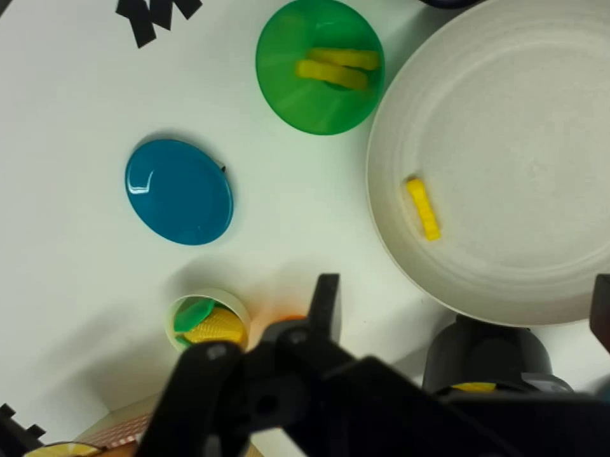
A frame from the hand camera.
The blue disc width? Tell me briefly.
I'd estimate 3.9in.
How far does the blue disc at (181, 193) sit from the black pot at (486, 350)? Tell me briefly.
Straight line: 11.3in.
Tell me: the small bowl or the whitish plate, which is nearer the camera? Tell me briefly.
Should be the whitish plate.
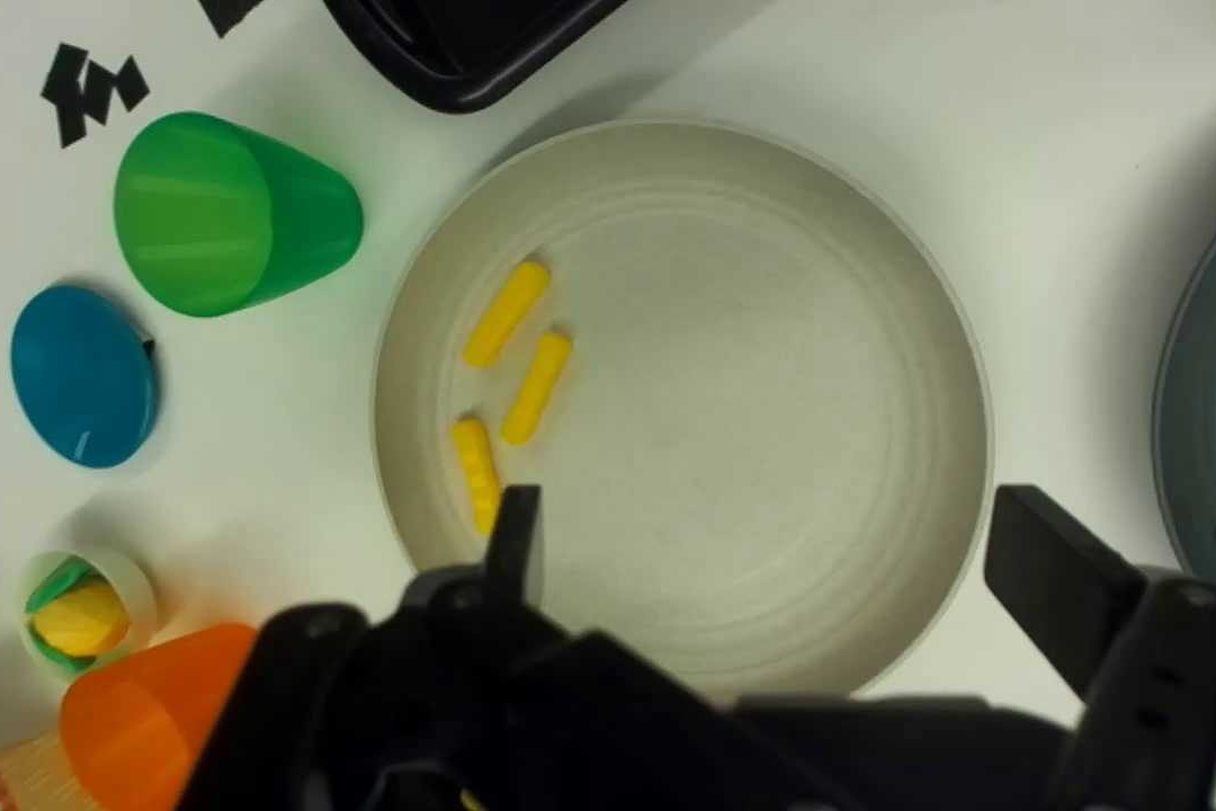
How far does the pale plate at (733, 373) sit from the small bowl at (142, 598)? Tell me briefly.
Straight line: 13.1in.
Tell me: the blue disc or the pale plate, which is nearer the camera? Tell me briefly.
Should be the pale plate.
